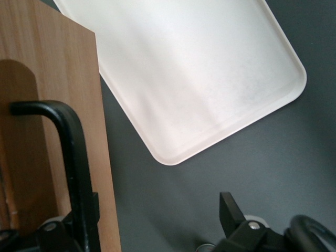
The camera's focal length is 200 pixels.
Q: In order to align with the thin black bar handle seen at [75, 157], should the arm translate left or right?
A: left
